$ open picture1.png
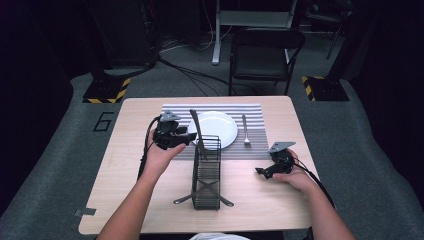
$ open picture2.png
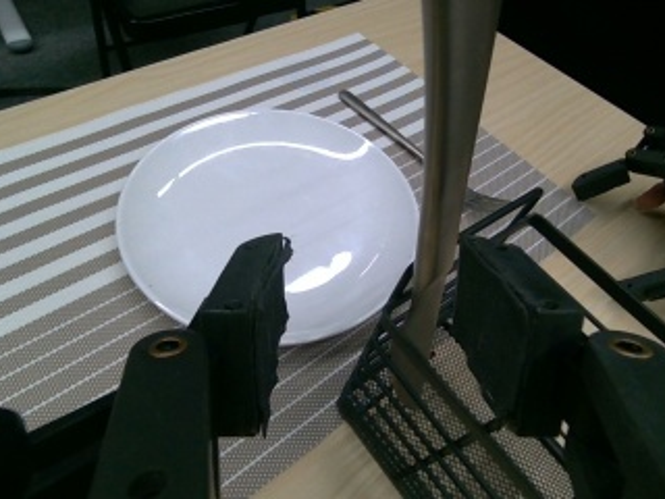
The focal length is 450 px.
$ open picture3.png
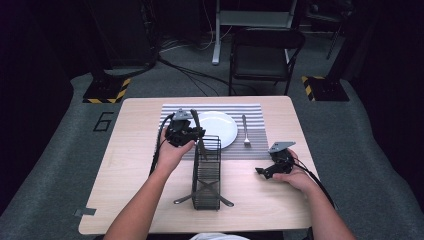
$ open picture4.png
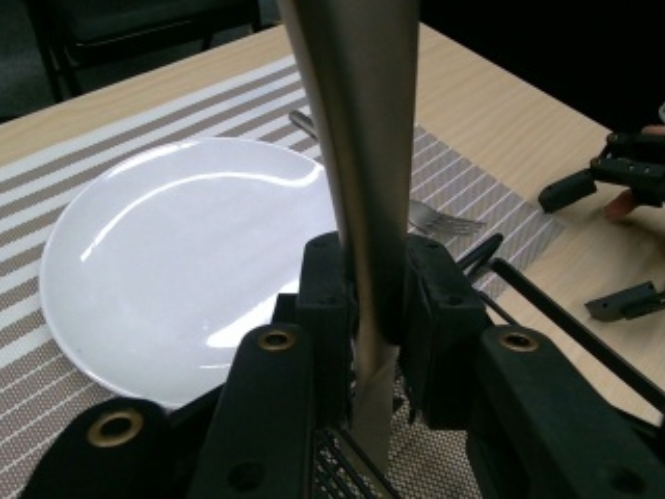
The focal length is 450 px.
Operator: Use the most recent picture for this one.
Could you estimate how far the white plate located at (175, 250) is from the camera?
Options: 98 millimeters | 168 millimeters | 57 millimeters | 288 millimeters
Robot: 288 millimeters
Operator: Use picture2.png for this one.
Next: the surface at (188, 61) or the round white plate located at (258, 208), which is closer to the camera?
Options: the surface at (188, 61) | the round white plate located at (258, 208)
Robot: the round white plate located at (258, 208)
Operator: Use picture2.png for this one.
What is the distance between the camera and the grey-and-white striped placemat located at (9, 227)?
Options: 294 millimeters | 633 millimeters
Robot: 294 millimeters
